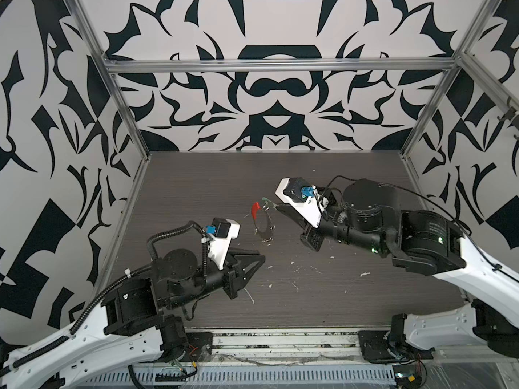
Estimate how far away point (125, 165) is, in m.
1.123
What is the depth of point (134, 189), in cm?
116.5
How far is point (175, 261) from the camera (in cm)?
44.7
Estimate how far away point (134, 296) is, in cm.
46.2
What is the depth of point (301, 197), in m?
0.410
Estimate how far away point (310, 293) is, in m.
0.853
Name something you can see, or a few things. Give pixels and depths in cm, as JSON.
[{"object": "aluminium front rail", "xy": [336, 343], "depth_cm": 76.5}]
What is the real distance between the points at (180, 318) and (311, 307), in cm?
37.6
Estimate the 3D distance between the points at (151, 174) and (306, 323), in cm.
85.7
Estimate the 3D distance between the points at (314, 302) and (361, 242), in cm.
49.9
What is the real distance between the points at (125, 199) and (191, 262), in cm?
81.5
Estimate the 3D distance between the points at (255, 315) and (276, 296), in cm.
8.2
